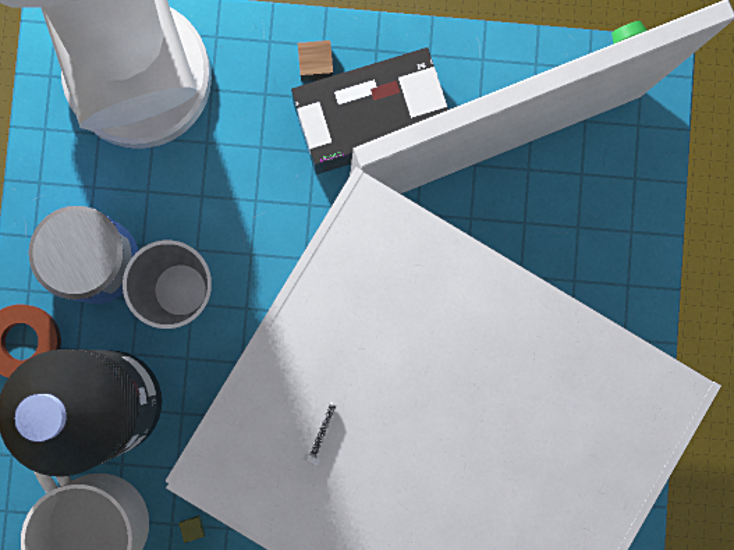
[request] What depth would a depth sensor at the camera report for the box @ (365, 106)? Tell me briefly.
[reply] 121 cm.
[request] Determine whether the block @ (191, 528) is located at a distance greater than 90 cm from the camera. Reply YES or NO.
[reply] YES
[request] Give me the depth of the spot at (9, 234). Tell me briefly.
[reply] It's about 127 cm away.
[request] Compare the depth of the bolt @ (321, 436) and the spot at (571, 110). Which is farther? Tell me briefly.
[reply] The more distant is the spot at (571, 110).
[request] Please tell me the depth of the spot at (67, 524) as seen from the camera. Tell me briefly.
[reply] The spot at (67, 524) sits about 125 cm away.
